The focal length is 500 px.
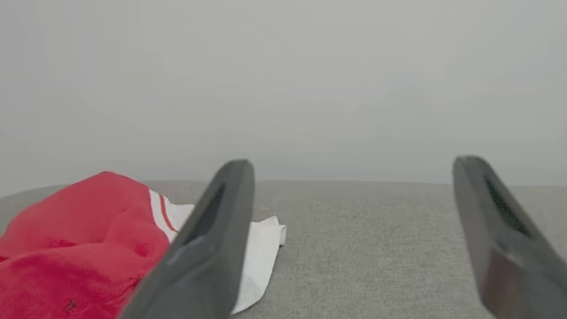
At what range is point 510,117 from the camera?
1.996 feet

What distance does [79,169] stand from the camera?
0.660 metres

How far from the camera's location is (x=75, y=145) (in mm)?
646

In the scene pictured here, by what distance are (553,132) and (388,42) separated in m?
0.255

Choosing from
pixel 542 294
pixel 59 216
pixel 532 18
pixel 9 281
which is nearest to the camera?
pixel 542 294

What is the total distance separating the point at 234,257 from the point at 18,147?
0.639m

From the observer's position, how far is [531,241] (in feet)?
0.244

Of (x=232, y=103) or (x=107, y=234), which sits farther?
(x=232, y=103)

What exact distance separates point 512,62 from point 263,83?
11.92 inches

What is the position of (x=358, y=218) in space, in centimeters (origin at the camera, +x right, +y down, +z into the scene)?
(6.2, 4.9, 42.2)

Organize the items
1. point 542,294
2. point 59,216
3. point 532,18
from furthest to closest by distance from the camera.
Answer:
point 532,18 > point 59,216 > point 542,294

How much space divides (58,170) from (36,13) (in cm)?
19.4

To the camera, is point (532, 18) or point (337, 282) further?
point (532, 18)

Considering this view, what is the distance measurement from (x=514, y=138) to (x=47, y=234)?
1.754ft

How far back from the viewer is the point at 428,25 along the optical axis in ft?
1.830

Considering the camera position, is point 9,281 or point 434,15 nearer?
point 9,281

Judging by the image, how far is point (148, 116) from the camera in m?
0.622

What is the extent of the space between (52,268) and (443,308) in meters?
0.225

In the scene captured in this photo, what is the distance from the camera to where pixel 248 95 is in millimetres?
605

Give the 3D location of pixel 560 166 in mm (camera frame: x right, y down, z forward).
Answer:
(369, 12, 639)

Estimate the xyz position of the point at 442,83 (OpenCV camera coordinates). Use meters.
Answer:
(0.192, -0.091, 0.590)

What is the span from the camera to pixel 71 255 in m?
0.271

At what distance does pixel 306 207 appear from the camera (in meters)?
0.441
